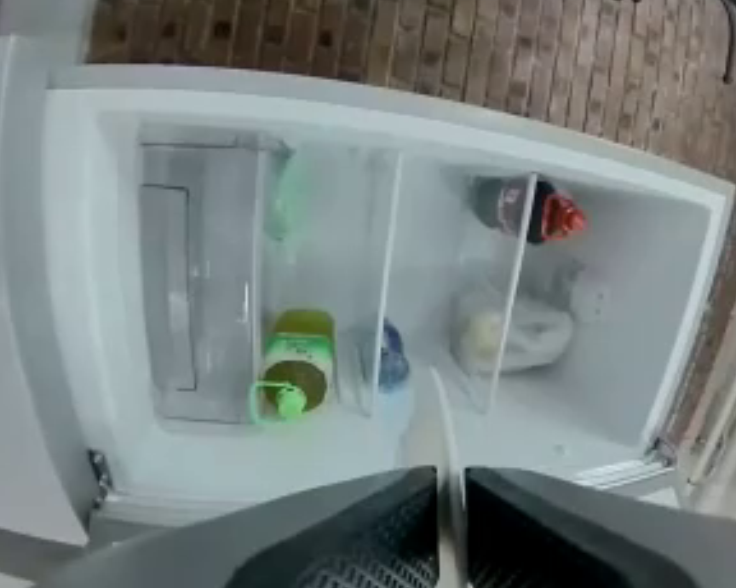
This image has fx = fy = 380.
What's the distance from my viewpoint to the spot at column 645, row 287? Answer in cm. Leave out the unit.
51.1
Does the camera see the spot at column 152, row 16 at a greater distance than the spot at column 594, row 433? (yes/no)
Yes
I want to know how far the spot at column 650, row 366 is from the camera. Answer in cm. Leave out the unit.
49.8
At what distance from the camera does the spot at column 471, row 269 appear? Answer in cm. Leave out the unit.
82.8
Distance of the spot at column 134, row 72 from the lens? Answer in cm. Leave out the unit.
29.7
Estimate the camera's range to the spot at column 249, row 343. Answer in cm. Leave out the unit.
50.7
